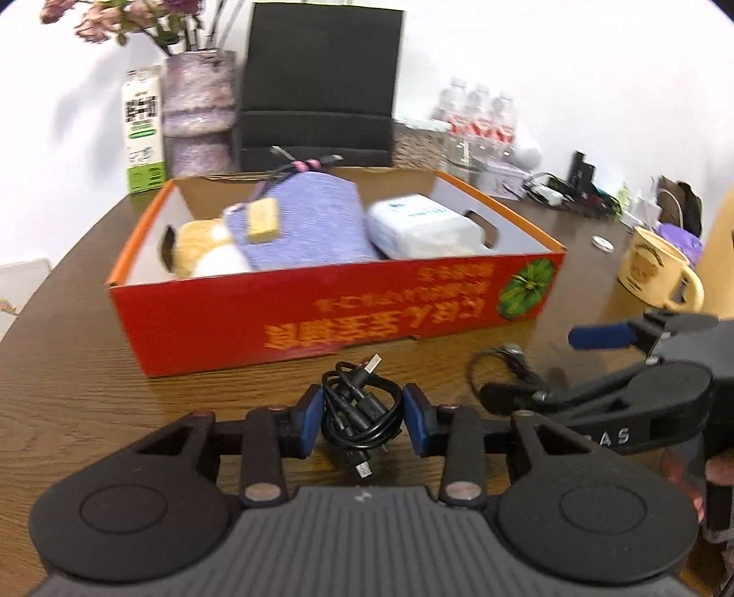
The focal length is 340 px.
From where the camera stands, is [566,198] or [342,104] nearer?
[342,104]

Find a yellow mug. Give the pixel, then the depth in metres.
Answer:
(654, 276), 0.326 metres

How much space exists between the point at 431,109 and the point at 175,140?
0.505m

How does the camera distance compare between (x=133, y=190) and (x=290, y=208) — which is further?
(x=133, y=190)

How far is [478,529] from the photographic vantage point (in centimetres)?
4.7

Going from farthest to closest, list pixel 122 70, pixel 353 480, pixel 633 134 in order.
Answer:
pixel 633 134 > pixel 122 70 > pixel 353 480

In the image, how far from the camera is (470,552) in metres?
0.042

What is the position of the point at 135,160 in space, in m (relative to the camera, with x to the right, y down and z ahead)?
(-0.404, -0.257, 0.464)

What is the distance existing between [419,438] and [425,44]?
0.721 m

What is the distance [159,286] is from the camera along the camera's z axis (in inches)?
6.00

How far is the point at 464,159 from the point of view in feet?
1.930

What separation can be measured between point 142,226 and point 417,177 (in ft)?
1.059

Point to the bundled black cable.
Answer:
[360,413]

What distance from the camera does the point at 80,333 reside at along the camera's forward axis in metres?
0.212

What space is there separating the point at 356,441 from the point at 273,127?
0.519 meters

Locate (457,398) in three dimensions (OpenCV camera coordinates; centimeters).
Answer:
(5.9, 5.8, 20.7)

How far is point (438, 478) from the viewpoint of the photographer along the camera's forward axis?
16.1cm

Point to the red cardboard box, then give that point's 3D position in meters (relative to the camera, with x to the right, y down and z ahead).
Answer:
(321, 317), at (-0.025, 0.006, 0.201)

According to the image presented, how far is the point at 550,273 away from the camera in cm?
25.3

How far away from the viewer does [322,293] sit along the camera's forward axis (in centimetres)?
19.0
